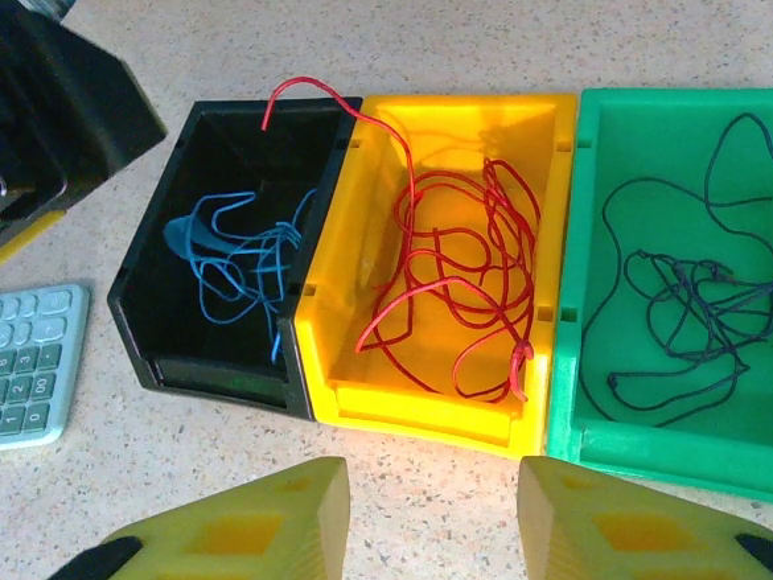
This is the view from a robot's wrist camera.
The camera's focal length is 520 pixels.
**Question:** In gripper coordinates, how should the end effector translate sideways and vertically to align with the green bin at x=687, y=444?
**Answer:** 11.2 cm to the right / 8.6 cm down

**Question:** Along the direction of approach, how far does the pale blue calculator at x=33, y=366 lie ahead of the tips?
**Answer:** 22.9 cm

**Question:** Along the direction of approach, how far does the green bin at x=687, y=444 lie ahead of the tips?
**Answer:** 10.2 cm

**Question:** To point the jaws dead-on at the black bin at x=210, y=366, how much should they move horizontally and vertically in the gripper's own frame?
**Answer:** 12.3 cm to the left / 9.5 cm down

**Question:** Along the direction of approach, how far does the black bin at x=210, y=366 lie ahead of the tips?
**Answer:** 17.4 cm

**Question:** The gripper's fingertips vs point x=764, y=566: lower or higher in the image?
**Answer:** higher

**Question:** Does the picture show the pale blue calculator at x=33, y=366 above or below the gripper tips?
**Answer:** above

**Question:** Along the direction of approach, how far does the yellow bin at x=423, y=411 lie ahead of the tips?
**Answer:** 13.4 cm

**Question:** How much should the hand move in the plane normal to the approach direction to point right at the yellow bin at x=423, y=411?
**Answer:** 0.3 cm to the left / 9.4 cm down

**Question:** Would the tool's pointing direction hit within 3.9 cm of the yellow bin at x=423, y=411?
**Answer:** no

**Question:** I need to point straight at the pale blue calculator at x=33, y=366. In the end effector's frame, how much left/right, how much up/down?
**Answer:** 27.7 cm to the left / 13.4 cm down

